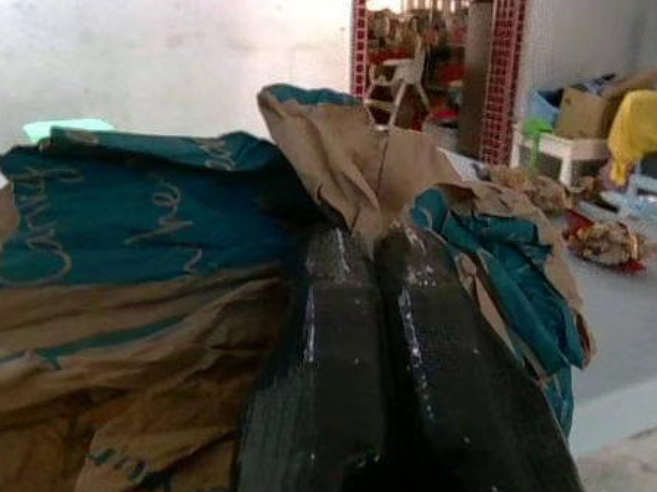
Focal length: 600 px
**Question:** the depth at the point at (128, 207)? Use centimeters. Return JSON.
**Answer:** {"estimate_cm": 11.1}

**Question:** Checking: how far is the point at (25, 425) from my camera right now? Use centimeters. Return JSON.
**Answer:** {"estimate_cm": 8.7}

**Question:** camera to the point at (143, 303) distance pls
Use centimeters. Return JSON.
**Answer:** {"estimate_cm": 10.1}

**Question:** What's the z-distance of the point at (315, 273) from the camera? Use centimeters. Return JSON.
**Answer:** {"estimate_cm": 7.7}

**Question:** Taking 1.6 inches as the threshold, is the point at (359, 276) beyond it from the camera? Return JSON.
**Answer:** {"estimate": true}

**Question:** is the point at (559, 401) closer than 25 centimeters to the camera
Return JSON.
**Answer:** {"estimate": true}

